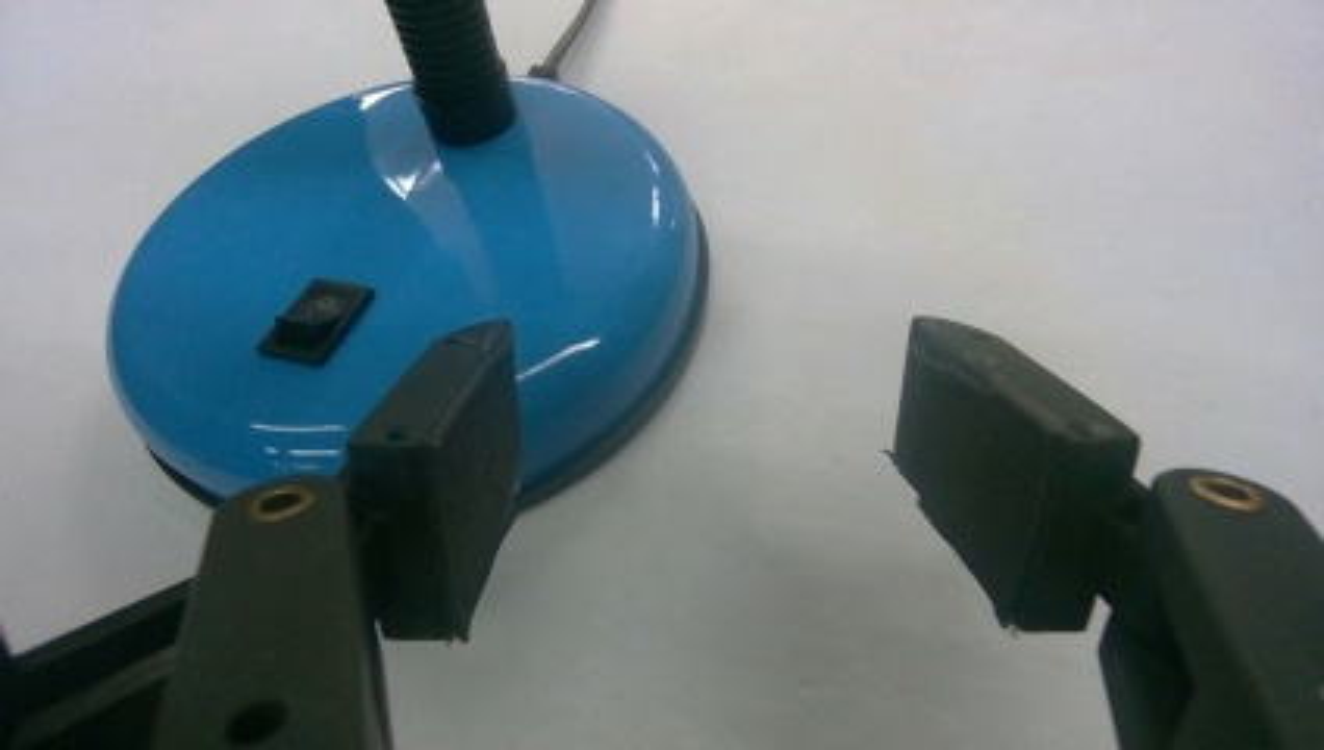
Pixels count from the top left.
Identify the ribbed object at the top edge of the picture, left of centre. It is a black, flexible-looking gooseneck stem.
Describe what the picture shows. Two dark gripper fingers are held open over a white surface, with a glossy blue lamp-like base, its black ribbed stem, a small switch and a cord behind them.
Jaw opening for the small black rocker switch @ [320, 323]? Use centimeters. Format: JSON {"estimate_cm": 2.0}
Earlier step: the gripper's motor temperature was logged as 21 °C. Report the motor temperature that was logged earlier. 21 °C
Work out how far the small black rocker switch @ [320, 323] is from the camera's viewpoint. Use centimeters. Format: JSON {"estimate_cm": 13.5}
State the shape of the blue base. Round, with a domed top
